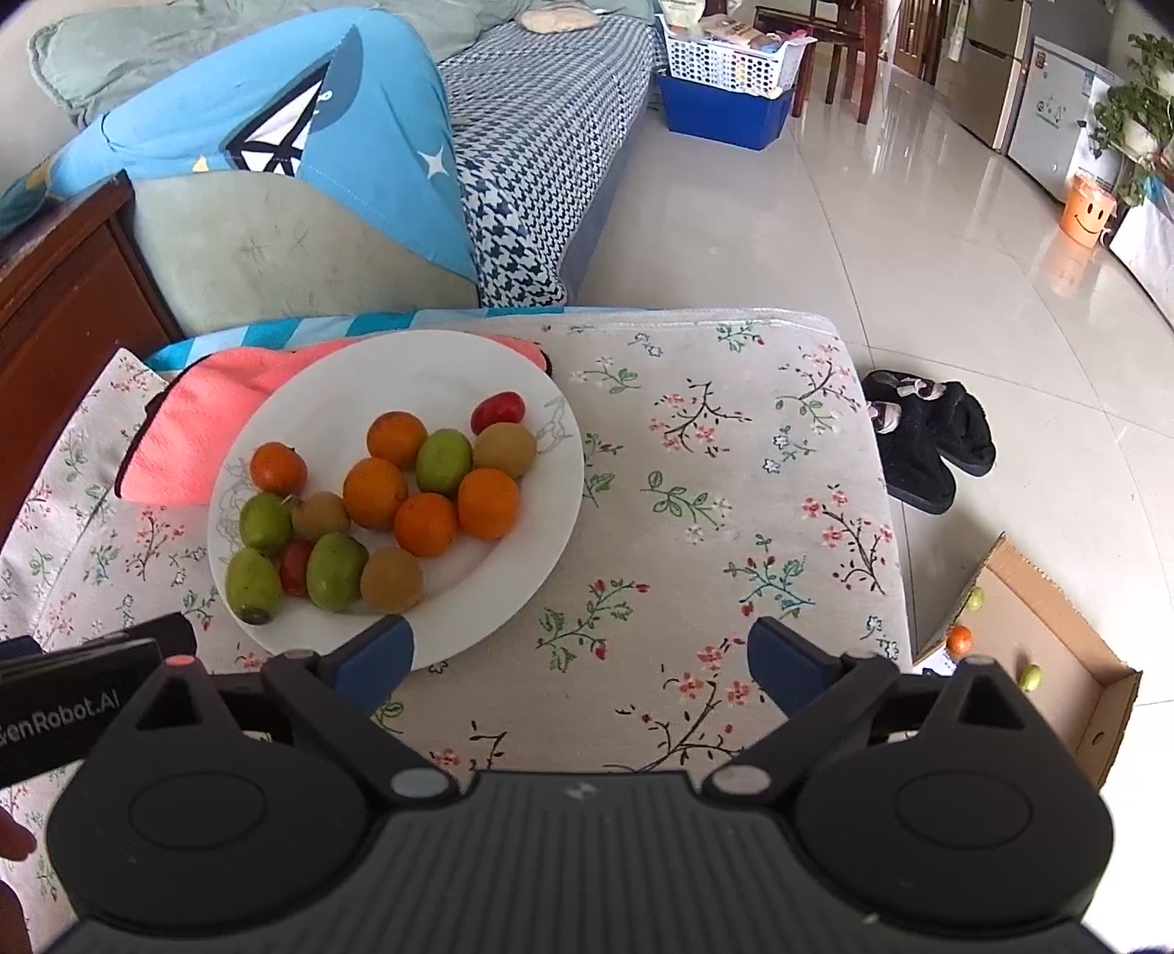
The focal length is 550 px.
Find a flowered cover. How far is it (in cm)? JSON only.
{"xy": [735, 498], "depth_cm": 26.7}
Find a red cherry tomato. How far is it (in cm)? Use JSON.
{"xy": [507, 405], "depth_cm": 26.5}
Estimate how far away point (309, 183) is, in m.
0.30
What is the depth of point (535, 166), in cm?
53.2
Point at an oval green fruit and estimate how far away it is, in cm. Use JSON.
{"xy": [336, 564], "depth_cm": 22.1}
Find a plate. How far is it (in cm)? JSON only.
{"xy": [438, 376], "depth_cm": 30.3}
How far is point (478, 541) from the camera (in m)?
0.25
